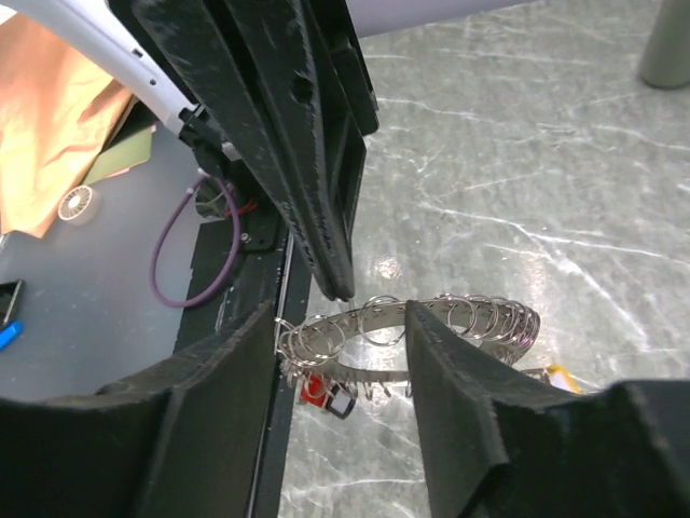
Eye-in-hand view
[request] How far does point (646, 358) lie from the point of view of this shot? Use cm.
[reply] About 34.3 centimeters
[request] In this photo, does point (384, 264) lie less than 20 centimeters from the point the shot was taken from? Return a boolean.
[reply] False
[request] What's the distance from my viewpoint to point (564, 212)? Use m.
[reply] About 0.420 meters
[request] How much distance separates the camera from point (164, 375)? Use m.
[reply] About 0.083 meters
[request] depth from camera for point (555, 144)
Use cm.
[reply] About 45.6 centimeters
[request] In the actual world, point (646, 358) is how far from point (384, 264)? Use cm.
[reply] About 24.6 centimeters
